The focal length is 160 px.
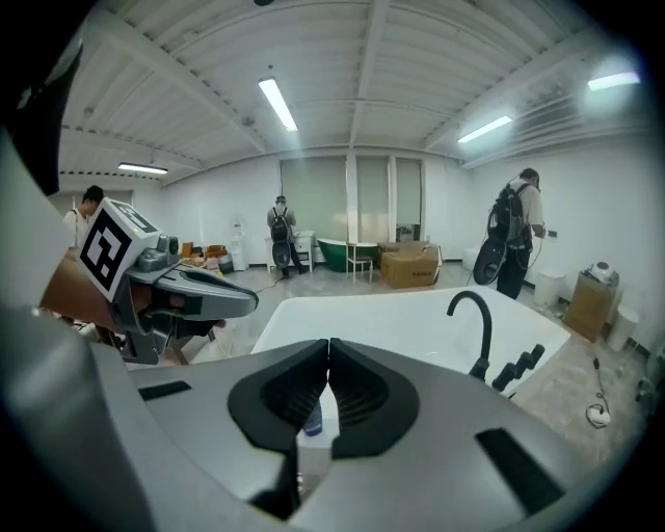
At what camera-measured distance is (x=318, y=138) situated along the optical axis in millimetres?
2946

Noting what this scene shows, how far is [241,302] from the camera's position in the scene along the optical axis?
136mm

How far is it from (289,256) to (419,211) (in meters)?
3.337

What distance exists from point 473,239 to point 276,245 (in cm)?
503.0

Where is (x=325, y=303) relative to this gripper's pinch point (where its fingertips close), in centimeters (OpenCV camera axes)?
(-3.6, 19.3, 83.3)

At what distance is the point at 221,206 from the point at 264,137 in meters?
2.094

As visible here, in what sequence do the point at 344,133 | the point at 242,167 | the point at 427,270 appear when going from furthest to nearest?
the point at 242,167 > the point at 344,133 > the point at 427,270

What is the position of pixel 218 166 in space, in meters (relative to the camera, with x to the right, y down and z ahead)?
(-3.072, -2.617, 3.287)

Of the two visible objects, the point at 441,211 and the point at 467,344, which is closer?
the point at 467,344

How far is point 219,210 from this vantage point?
358.0cm

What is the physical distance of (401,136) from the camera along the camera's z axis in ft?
9.125

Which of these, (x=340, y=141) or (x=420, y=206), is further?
(x=420, y=206)

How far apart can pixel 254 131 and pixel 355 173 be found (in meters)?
2.354

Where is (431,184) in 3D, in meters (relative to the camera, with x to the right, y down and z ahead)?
(2.471, -1.981, 3.302)

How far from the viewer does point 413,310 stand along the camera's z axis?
3.077 feet

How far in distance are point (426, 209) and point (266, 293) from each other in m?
4.022

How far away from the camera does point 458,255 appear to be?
368.0 centimetres

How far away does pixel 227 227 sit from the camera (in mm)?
3683

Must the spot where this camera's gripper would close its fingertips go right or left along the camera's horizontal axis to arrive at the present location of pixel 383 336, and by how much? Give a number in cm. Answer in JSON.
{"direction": "right", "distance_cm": 33.1}

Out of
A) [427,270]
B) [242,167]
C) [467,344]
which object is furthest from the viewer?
[242,167]

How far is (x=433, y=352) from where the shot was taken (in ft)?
2.969

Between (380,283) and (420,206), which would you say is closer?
(380,283)

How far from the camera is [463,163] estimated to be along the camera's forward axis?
2.940 meters

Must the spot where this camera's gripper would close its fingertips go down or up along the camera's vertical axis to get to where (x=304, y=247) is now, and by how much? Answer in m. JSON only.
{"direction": "up", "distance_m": 0.394}

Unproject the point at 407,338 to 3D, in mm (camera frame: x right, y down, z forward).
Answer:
(495, 492, 922)

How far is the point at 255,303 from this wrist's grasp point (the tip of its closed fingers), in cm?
8.3

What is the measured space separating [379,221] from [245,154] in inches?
145.15
